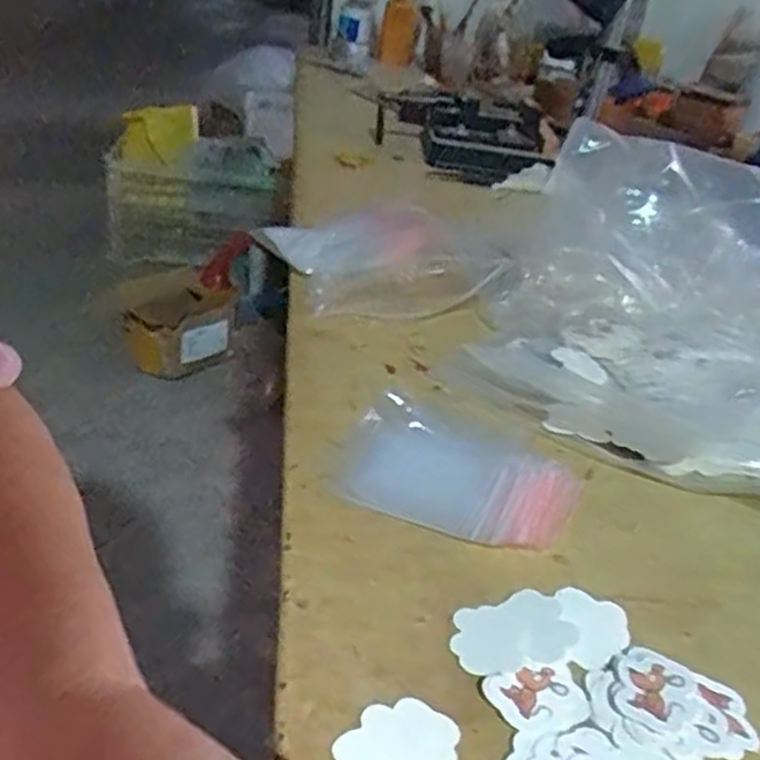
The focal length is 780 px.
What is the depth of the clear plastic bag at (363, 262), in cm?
69.8
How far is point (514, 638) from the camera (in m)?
0.35
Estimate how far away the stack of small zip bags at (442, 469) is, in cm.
44.9
